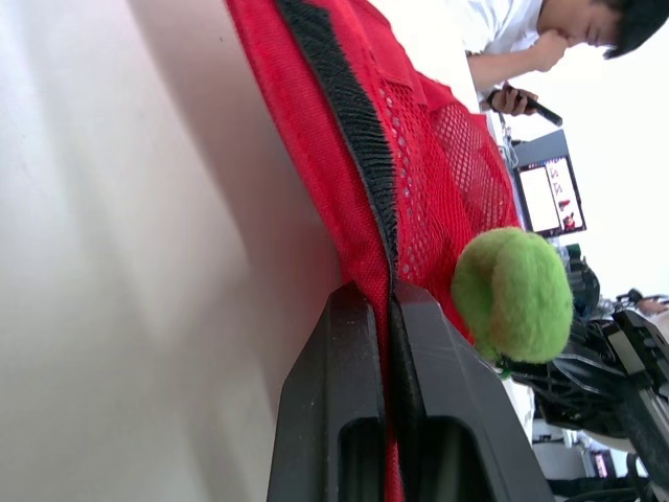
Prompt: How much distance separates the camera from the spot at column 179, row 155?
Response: Around 10 cm

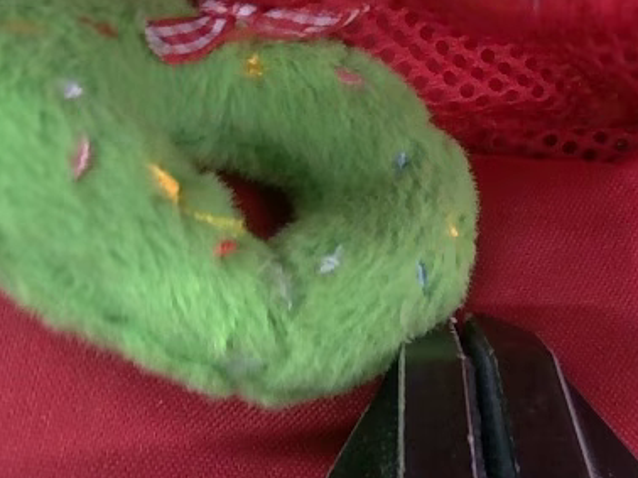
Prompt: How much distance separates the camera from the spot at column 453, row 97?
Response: Around 11 cm

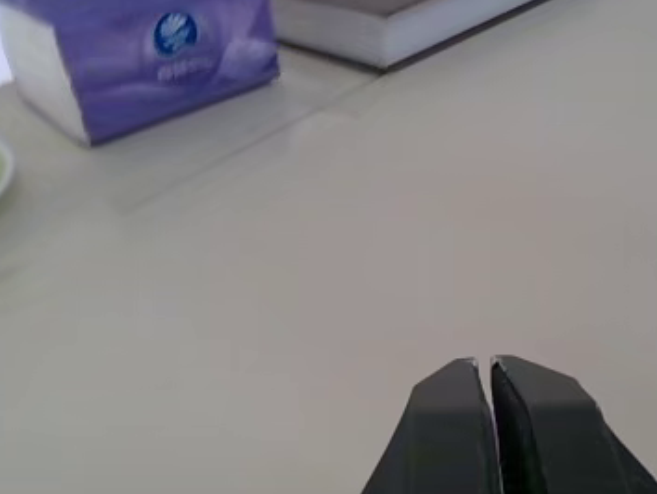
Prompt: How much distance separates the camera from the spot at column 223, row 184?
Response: Around 35 cm

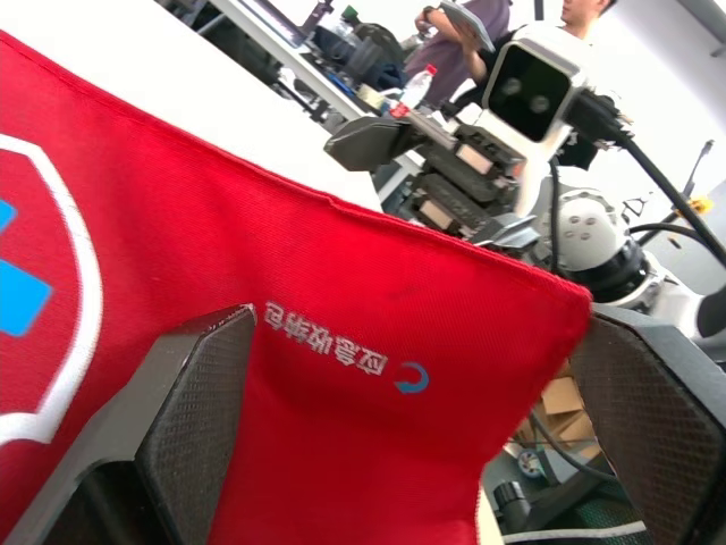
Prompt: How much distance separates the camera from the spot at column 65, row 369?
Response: Around 8 cm

